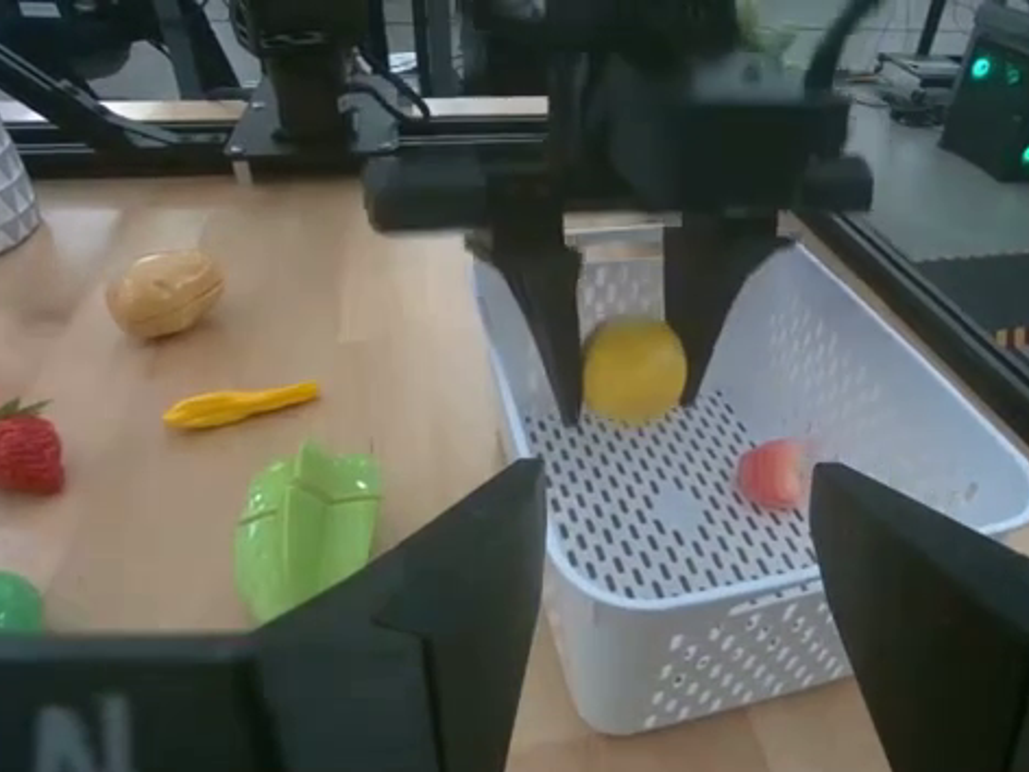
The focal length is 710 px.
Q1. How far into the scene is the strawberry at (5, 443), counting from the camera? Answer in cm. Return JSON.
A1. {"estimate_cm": 27.7}

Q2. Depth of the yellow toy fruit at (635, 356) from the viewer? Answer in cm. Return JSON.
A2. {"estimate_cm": 26.7}

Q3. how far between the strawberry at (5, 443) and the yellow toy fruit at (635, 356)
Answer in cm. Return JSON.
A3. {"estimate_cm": 25.1}

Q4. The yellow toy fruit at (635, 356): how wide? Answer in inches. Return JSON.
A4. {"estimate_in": 1.5}

